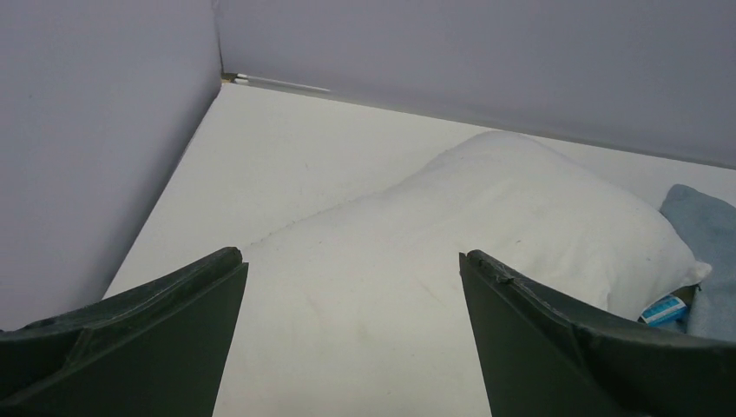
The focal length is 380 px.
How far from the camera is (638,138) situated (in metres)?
0.78

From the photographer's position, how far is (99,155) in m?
0.46

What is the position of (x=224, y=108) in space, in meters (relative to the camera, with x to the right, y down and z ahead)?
(-0.270, -0.197, 0.696)

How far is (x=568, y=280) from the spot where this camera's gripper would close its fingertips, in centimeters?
24.7

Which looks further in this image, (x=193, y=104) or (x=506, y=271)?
(x=193, y=104)

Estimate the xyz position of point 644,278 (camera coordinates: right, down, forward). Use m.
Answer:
(0.271, 0.064, 0.365)

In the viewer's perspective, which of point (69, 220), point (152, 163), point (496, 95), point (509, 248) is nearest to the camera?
point (509, 248)

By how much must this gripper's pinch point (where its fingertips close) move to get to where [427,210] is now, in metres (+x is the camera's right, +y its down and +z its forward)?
(0.061, -0.020, 0.206)

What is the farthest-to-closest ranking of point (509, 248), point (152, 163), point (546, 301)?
point (152, 163)
point (509, 248)
point (546, 301)

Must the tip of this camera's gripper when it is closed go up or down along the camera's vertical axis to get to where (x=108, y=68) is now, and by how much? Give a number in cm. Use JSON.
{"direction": "up", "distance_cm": 19.2}

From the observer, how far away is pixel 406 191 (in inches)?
15.05

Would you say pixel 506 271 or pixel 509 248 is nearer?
pixel 506 271

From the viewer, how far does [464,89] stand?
2.432 feet

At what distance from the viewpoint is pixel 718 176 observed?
28.96 inches

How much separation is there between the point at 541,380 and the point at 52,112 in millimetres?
489

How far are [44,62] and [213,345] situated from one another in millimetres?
406

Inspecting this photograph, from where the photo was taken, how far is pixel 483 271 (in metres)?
0.12

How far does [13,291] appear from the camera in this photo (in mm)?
369

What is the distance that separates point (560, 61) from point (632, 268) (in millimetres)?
465

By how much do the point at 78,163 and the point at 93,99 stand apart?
7.7 cm

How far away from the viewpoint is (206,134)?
646mm

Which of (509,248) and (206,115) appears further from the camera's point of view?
(206,115)

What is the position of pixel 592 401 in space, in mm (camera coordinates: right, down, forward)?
(39, 33, 64)

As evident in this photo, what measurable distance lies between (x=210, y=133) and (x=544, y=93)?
0.63 metres

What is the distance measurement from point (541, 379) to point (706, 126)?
36.62 inches

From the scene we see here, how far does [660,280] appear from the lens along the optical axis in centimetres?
38.8

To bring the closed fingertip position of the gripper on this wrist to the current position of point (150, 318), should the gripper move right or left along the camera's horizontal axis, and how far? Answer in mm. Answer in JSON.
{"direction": "left", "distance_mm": 45}
